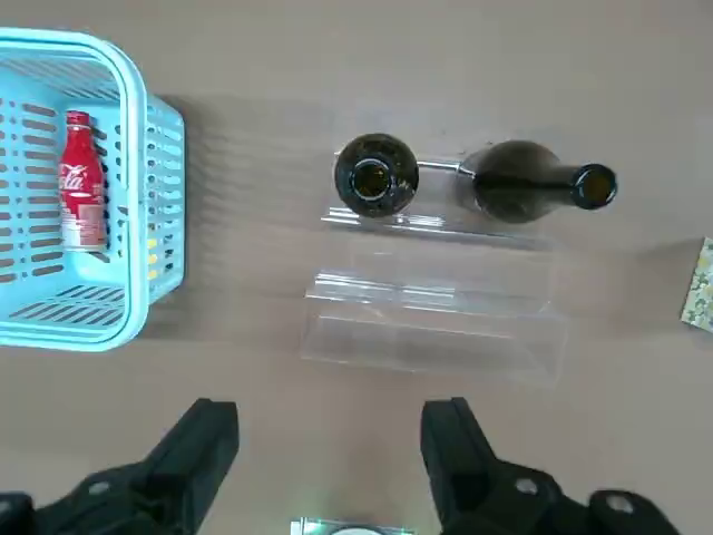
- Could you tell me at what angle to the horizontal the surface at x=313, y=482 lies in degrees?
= 0
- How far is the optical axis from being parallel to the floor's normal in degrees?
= 10
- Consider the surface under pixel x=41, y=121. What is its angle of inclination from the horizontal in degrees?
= 89
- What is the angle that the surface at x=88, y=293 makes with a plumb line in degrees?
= 4
